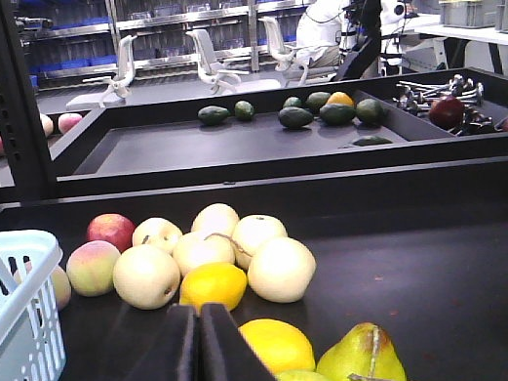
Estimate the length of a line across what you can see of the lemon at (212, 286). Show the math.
True size ~ 8.0 cm
Endpoints: (180, 286), (246, 286)
Apparent size = 246 - 180 = 66 px
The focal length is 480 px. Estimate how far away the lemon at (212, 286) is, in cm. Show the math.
Distance from the camera = focal length * true size / apparent size = 480 * 8.0 / 66 = 58.2 cm
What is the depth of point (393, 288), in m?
0.601
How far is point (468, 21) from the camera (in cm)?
243.8
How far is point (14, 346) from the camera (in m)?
0.408
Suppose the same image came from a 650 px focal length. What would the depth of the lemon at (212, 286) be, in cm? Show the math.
Distance from the camera = focal length * true size / apparent size = 650 * 8.0 / 66 = 78.8 cm
